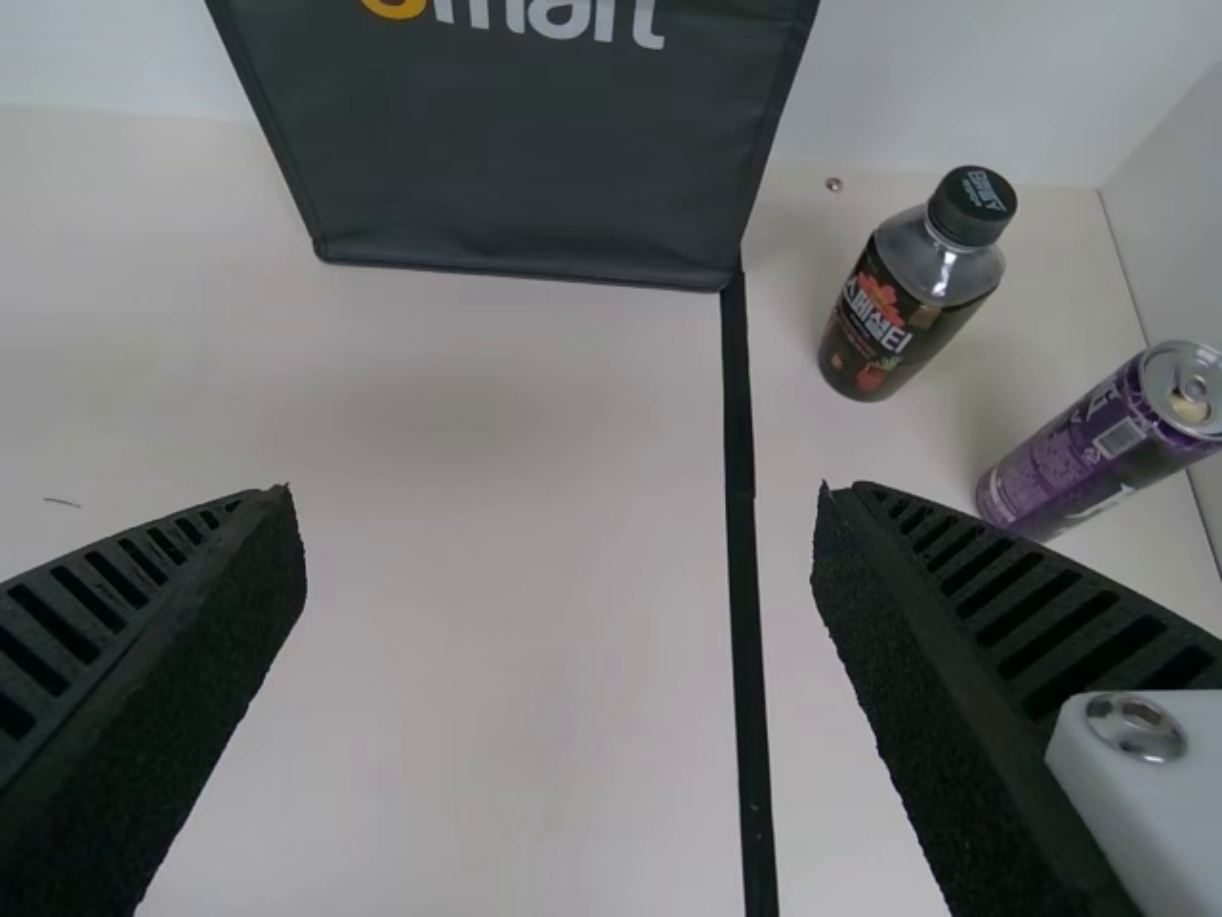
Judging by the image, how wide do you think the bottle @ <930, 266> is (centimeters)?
7.0 cm.
